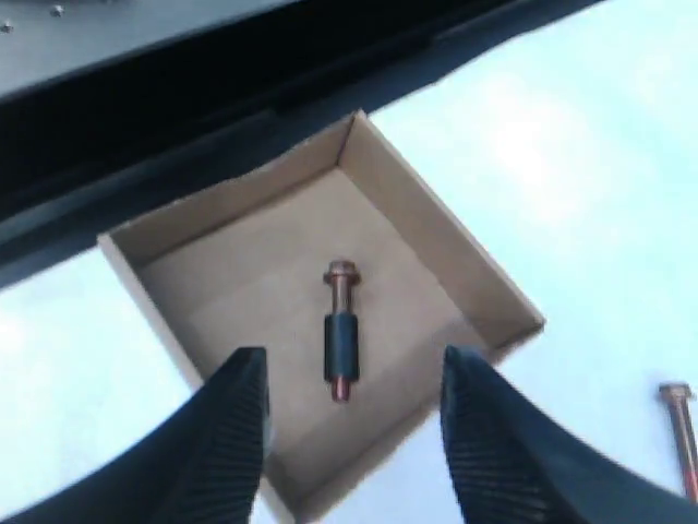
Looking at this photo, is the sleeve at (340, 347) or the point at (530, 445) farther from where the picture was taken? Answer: The sleeve at (340, 347) lies farther out.
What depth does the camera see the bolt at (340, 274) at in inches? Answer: Looks like 12 inches.
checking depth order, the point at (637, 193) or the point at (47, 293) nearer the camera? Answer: It looks like the point at (47, 293) is nearer.
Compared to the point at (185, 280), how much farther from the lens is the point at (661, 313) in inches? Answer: Around 2 inches, I think.
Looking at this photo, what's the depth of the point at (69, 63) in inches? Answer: The camera is 10 inches from the point at (69, 63).
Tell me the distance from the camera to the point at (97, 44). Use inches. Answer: Roughly 11 inches from the viewpoint.
